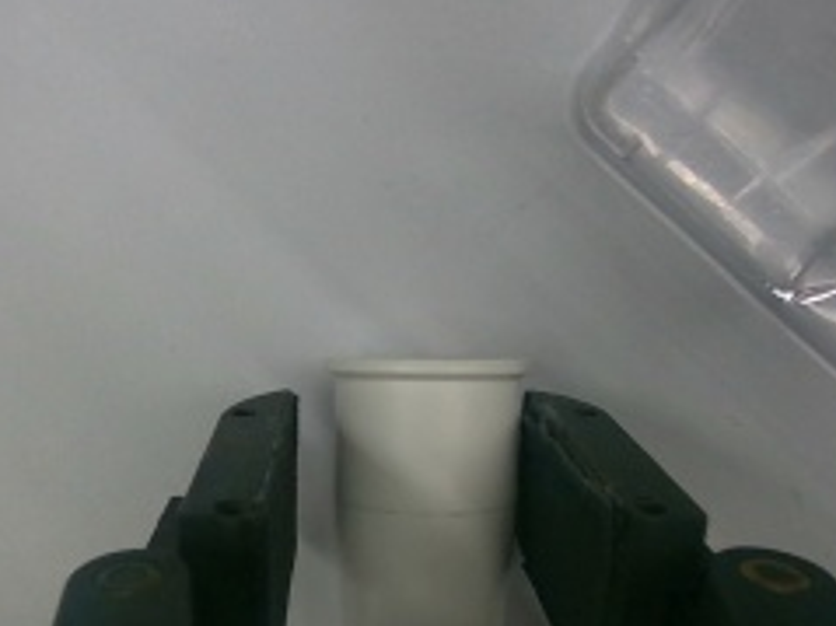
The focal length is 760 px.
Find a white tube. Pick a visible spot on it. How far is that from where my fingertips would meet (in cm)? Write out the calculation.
Where the fingertips would meet: at (401, 452), depth ≈ 11.2 cm
White tube: at (428, 410), depth ≈ 7.7 cm
Ahead = object depth − fingertip depth = 7.7 − 11.2 = -3.5 cm
Right of the fingertips ≈ 0.0 cm
Down from the fingertips ≈ -0.6 cm
Straight-line distance = √(ahead² + right² + down²) = √((-3.5)² + 0.0² + (-0.6)²) = 3.6 cm
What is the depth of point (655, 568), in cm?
6.9
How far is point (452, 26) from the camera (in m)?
0.111
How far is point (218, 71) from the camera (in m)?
0.115
